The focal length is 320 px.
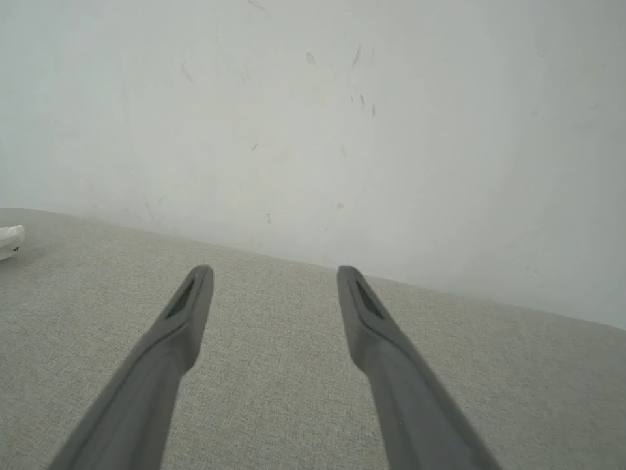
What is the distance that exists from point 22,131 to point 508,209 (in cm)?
93.9

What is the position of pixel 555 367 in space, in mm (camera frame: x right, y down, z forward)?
(230, 126, 314)

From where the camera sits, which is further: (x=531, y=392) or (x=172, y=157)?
(x=172, y=157)

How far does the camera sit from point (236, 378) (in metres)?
0.249

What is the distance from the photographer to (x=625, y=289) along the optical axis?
50.7 cm

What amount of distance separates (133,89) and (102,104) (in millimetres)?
81

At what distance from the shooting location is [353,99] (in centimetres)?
48.2

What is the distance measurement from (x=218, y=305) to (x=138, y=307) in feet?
0.269

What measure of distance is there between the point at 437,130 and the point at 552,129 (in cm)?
13.9

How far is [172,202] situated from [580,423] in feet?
2.136

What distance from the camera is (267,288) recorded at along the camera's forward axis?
37.8cm

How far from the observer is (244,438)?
0.673ft

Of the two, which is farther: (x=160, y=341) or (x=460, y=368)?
(x=460, y=368)

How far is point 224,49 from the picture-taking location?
48.9 centimetres

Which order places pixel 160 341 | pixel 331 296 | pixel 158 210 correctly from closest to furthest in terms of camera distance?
1. pixel 160 341
2. pixel 331 296
3. pixel 158 210

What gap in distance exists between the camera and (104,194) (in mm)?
657

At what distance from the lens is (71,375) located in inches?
9.05

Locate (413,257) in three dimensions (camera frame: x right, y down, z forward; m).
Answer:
(0.167, 0.038, 0.561)

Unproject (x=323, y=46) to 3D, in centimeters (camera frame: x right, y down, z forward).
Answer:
(1.3, -26.0, 46.4)

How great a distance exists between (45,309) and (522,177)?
0.609m

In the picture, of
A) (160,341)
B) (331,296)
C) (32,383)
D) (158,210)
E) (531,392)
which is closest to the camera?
(160,341)

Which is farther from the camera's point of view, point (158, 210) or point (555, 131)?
point (158, 210)

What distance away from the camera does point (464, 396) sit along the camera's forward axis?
264 millimetres
